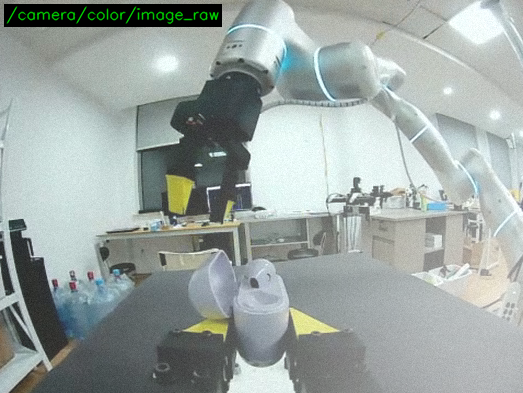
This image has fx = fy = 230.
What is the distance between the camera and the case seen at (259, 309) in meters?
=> 0.09 metres
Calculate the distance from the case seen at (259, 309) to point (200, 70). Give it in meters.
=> 2.72 metres
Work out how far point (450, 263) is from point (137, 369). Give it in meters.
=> 2.45 metres
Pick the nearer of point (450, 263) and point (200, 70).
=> point (450, 263)
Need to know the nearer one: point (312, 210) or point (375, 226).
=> point (375, 226)
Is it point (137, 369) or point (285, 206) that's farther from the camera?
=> point (285, 206)
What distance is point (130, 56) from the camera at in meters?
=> 1.68 metres
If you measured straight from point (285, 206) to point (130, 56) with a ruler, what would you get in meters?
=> 2.43 metres
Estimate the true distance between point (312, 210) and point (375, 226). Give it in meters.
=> 0.94 metres
